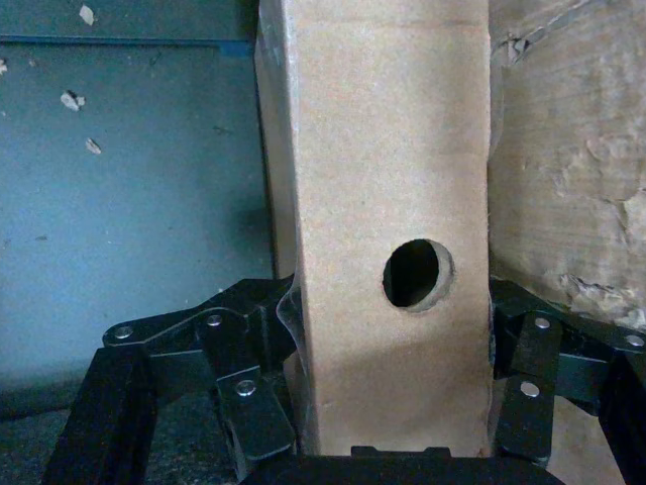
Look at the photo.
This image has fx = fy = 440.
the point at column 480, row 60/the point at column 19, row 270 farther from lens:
The point at column 19, row 270
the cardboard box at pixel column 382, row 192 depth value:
0.11 metres
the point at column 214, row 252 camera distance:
0.27 metres
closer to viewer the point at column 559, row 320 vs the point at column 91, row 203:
The point at column 559, row 320
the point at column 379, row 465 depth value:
0.07 metres
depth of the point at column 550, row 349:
0.10 metres
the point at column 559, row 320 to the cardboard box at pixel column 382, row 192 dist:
0.06 metres
